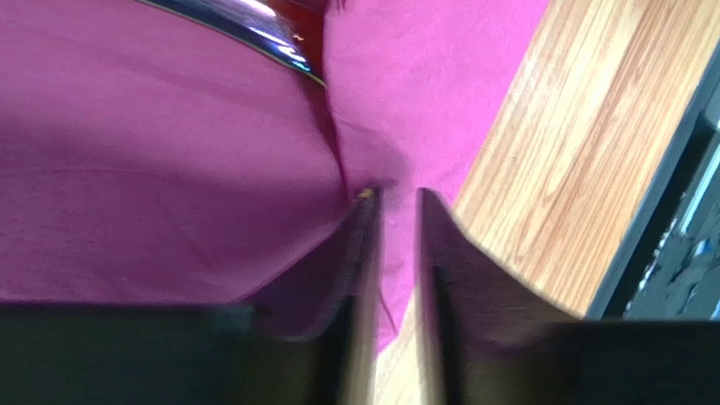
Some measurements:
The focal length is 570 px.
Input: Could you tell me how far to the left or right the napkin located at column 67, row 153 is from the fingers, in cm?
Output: 5.7 cm to the left, more or less.
